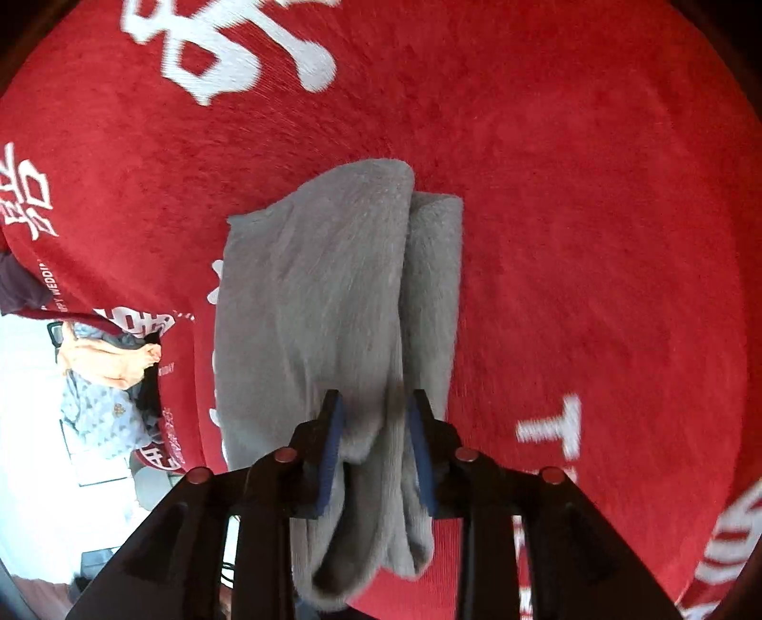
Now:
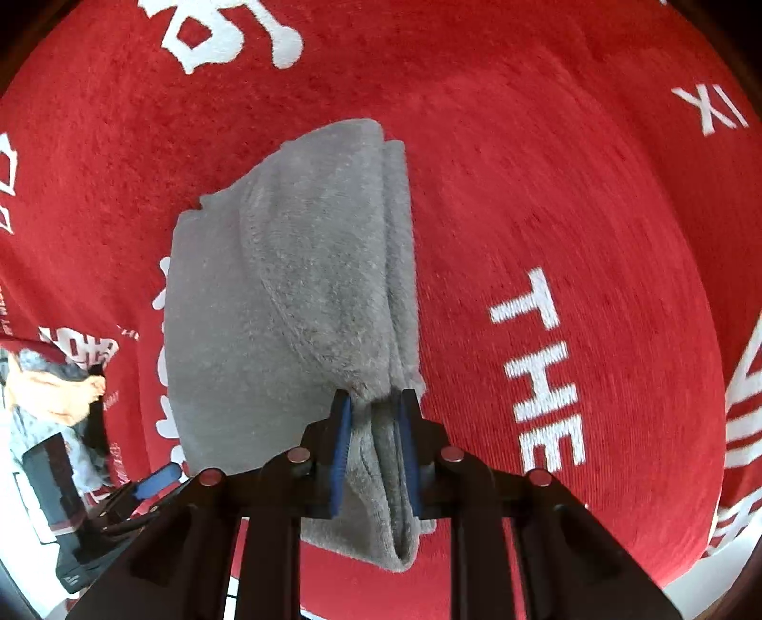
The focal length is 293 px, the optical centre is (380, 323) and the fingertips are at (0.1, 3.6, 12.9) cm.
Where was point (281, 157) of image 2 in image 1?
[313, 193]
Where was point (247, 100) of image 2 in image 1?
[280, 126]
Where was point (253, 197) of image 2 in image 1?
[285, 233]
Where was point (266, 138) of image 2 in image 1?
[311, 161]
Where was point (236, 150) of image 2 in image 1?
[279, 173]
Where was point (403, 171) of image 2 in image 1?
[456, 237]
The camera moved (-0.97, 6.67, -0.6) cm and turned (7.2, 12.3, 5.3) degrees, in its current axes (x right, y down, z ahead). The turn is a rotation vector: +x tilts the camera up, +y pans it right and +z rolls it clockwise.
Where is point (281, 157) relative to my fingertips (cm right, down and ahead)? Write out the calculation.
Same point in image 1: (313, 193)
Lens distortion: too large to triangulate
Estimated depth ≈ 17.5 cm
Right of the camera ≈ -7.0 cm
Down from the camera ≈ -11.8 cm
From the fingertips = (right, down, depth) − fingertips = (-7.0, -11.8, 17.5) − (0.1, 3.6, 12.9) = (-7.1, -15.4, 4.6) cm
Is that point where the fingertips would close? no
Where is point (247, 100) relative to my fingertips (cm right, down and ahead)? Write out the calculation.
Same point in image 1: (280, 126)
Lens distortion: too large to triangulate
Estimated depth ≈ 15.8 cm
Right of the camera ≈ -10.1 cm
Down from the camera ≈ -17.1 cm
From the fingertips = (right, down, depth) − fingertips = (-10.1, -17.1, 15.8) − (0.1, 3.6, 12.9) = (-10.2, -20.7, 2.9) cm
Is that point where the fingertips would close? no
